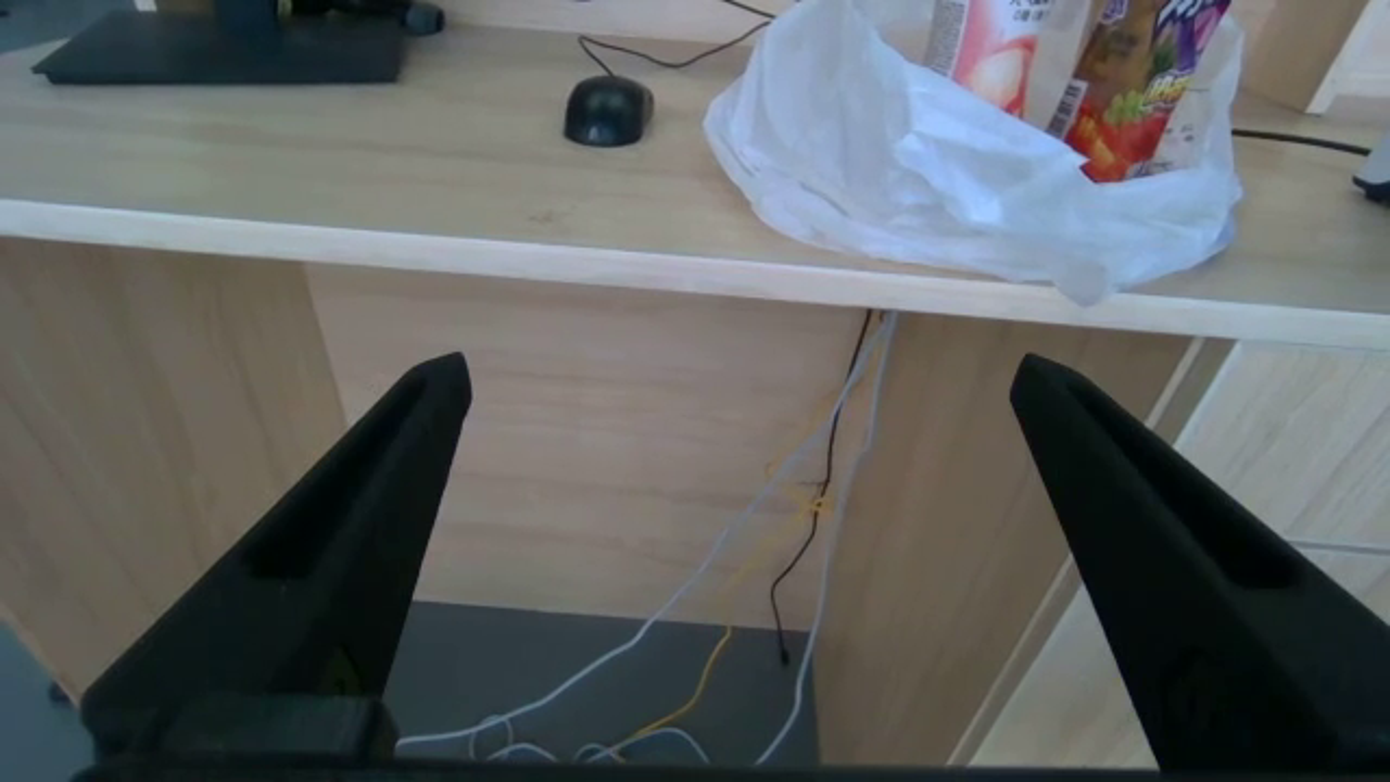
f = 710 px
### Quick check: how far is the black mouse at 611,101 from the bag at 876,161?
Around 228 mm

